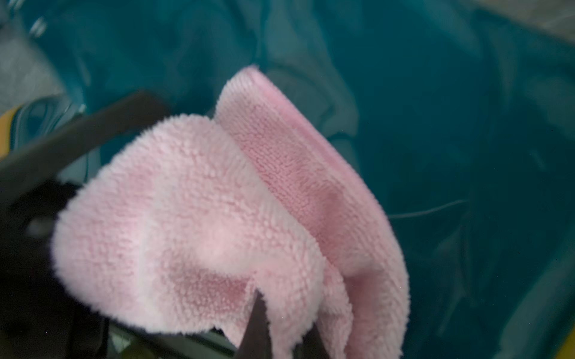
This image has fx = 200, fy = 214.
depth to the point at x=43, y=140	6.7 cm
the point at x=112, y=239 depth estimate	6.9 cm
point-to-point distance the point at x=43, y=140–the point at x=112, y=239	3.8 cm
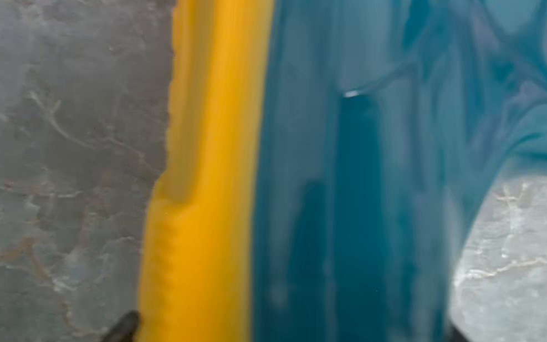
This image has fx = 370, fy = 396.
depth to the point at x=19, y=7	10.6 cm
the point at x=110, y=305 depth estimate	13.0 cm
point-to-point distance the point at x=113, y=304–the point at x=108, y=215	2.8 cm
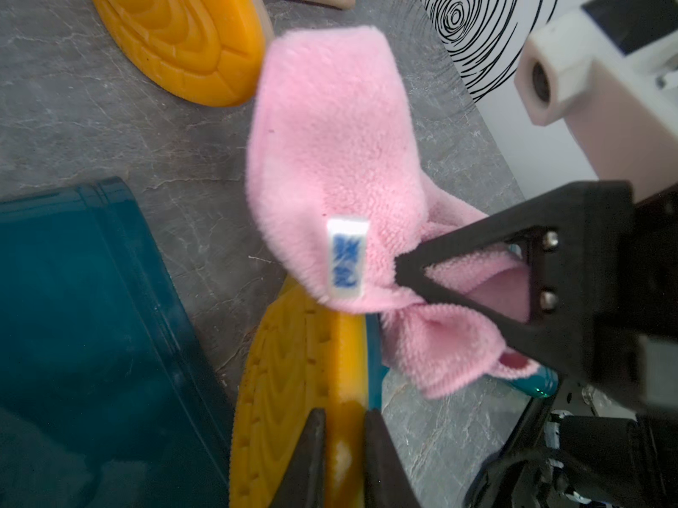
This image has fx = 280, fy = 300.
depth to the point at x=493, y=109	51.8 cm
the point at x=407, y=120 depth estimate	12.0 cm
point-to-point distance the point at x=376, y=119–the point at x=493, y=109	52.3 cm
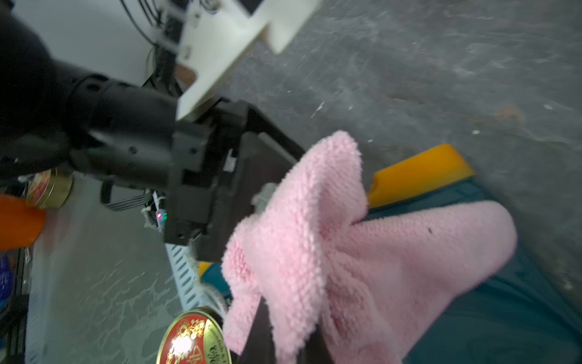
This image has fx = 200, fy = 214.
depth to the point at x=221, y=249	10.3 cm
the point at x=430, y=213 depth estimate	12.7 cm
point-to-point distance the point at x=221, y=249–the point at x=117, y=142	7.4 cm
